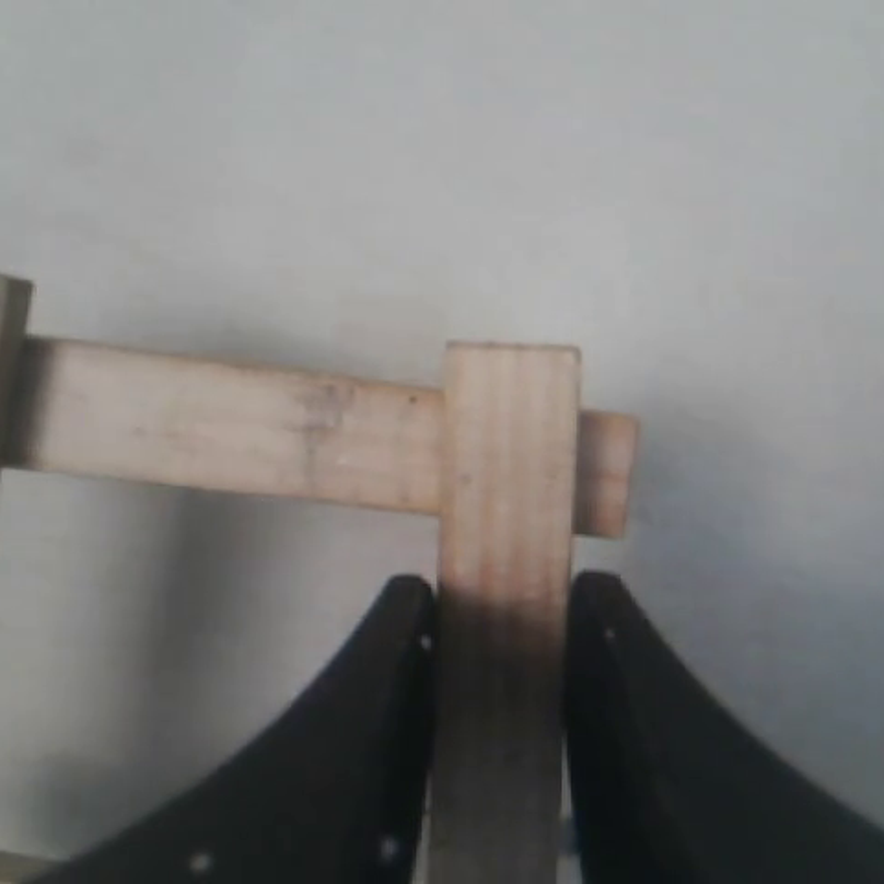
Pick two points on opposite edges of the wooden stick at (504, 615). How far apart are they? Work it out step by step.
Real size ≈ 1.4 cm
Opposite edges: (441, 613), (563, 617)
Apparent size = √((563 − 441)² + (617 − 613)²) = 122 px
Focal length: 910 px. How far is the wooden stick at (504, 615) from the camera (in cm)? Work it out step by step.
Distance = focal length × real size / apparent size = 910 × 1.4 / 122 = 10.4 cm
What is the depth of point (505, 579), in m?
0.10
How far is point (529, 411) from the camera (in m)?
0.10
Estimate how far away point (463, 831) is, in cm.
6.4
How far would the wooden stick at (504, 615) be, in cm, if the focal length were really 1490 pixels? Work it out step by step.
Distance = focal length × real size / apparent size = 1490 × 1.4 / 122 = 17.1 cm
